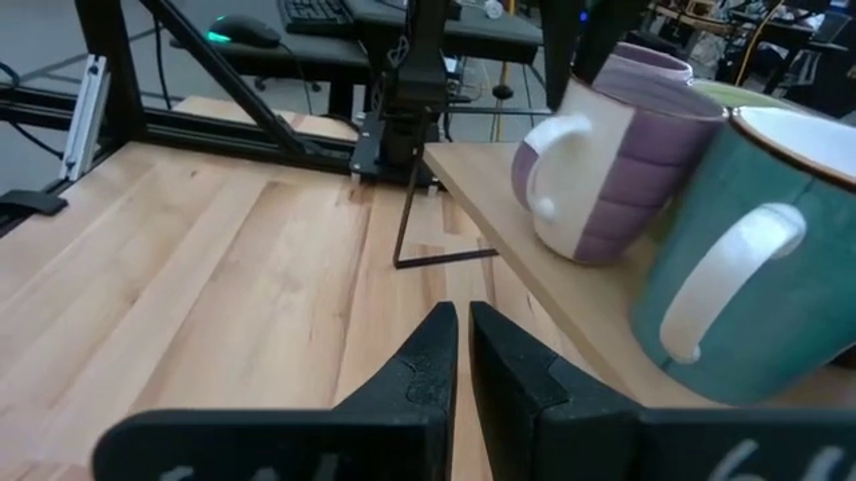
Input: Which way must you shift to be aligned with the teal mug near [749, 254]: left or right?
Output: right
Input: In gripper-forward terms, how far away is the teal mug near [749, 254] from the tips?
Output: about 0.041 m
